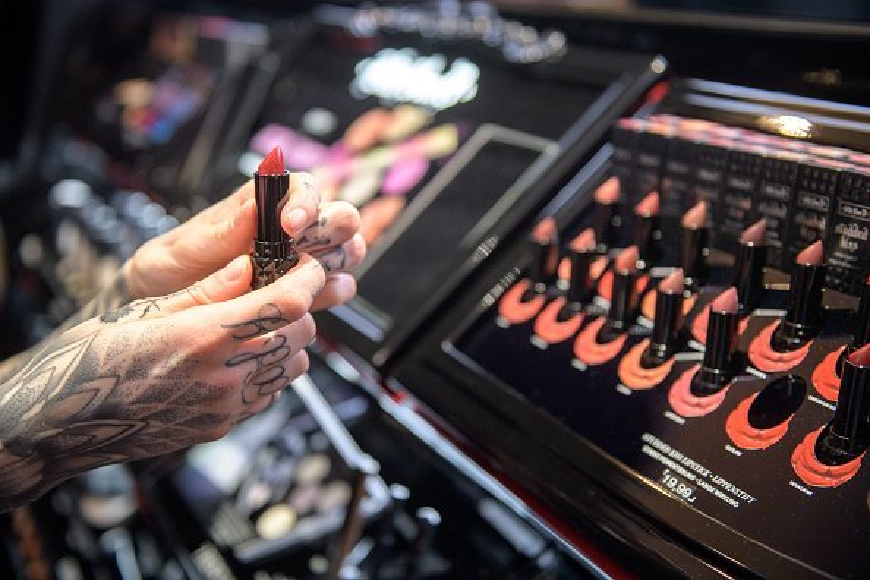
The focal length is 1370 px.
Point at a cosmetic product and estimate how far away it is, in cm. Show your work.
Location: (270, 221)
Endpoints: (270, 283), (276, 147)
Apparent span = √((276 − 270)² + (283 − 147)²) = 136 px
Actual span ≈ 8.0 cm
Depth = focal length × actual span / apparent span = 1370 × 8.0 / 136 = 80.6 cm
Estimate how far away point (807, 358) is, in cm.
79.8
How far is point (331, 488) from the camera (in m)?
1.15
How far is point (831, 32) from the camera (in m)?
0.96
